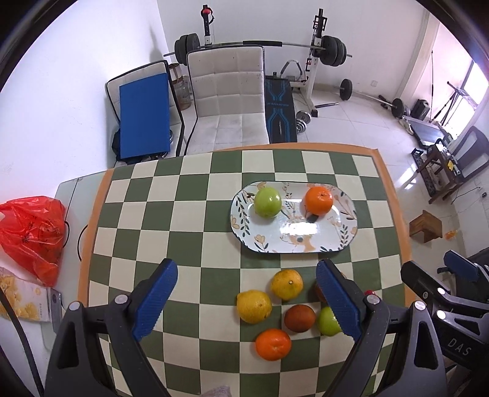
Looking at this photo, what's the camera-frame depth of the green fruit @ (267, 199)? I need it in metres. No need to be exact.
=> 0.36
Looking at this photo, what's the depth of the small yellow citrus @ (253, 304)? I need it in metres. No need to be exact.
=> 0.28
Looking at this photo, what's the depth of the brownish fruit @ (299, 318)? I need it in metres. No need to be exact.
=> 0.27
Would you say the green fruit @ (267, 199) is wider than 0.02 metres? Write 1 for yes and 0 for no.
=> 1
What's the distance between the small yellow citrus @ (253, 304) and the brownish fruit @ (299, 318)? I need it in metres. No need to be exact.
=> 0.08
